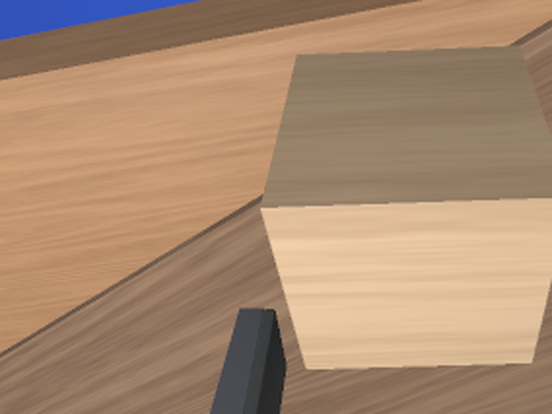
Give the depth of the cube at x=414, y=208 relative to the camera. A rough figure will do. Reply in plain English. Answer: It's roughly 80 mm from the lens.
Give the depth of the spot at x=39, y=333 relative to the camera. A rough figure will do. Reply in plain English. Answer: It's roughly 206 mm from the lens.
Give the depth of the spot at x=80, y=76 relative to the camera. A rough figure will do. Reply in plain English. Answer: It's roughly 133 mm from the lens.
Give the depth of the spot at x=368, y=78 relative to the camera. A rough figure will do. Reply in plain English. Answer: It's roughly 105 mm from the lens.
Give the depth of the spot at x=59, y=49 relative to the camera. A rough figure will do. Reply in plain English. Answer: It's roughly 143 mm from the lens.
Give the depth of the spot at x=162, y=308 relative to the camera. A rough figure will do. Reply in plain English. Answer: It's roughly 186 mm from the lens.
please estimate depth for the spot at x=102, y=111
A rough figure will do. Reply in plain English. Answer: Looks like 138 mm.
